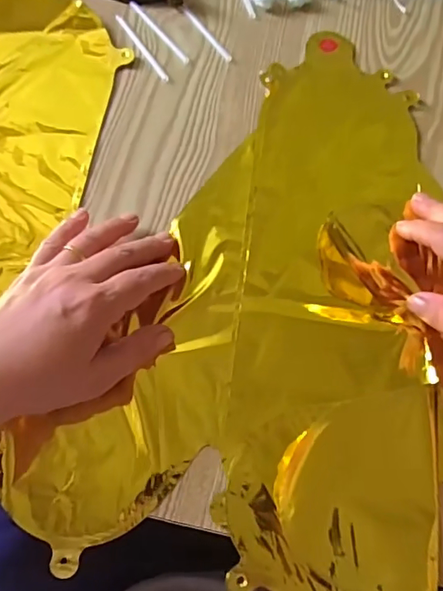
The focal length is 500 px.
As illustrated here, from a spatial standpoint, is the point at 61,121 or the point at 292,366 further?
the point at 61,121

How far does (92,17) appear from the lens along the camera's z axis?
17.21 inches

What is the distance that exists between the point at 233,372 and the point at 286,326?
4.8cm

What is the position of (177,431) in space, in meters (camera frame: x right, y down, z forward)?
(-0.027, 0.084, 0.307)

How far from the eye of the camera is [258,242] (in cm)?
36.4

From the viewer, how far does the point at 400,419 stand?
310 millimetres

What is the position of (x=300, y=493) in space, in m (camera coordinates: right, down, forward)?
(0.046, 0.117, 0.293)

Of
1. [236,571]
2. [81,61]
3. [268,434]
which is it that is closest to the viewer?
[236,571]

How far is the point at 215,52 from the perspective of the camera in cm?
43.9

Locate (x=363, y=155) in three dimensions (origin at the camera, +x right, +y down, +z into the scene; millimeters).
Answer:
(111, -109, 403)

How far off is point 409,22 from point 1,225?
0.400 metres

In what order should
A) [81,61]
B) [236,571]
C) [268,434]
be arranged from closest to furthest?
[236,571], [268,434], [81,61]

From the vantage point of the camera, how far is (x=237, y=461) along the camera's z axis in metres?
0.298

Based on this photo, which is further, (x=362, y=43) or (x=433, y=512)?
(x=362, y=43)

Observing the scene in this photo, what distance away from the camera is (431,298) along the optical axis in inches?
13.35

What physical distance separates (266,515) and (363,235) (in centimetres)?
21.0

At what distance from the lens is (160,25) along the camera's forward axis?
0.449 meters

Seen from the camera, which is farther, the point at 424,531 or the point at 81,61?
the point at 81,61

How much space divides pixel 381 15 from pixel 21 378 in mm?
444

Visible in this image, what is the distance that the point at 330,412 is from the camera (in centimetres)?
31.5

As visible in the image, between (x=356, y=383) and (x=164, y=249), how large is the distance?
156 millimetres

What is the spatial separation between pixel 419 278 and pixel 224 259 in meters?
0.139

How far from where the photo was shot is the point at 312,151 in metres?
0.397
